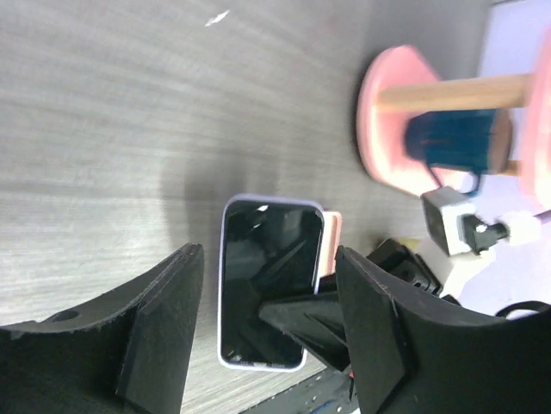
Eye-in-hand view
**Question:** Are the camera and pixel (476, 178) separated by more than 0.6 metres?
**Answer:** No

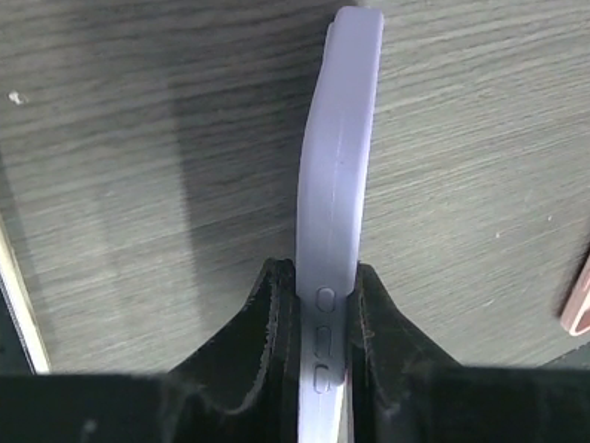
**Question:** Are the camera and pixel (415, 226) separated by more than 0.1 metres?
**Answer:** Yes

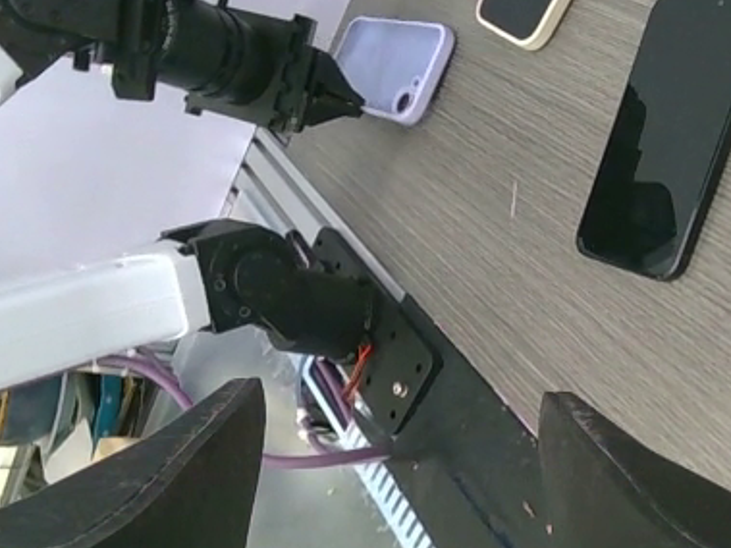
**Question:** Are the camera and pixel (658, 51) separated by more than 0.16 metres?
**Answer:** Yes

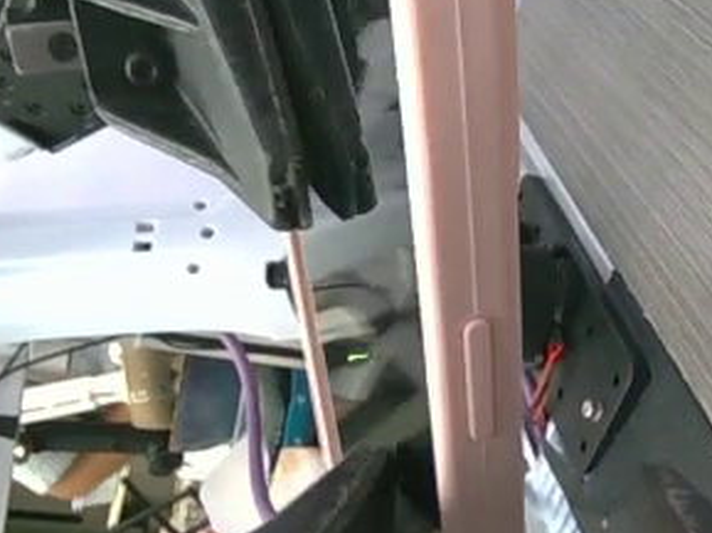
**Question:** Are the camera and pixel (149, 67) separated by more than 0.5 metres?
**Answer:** No

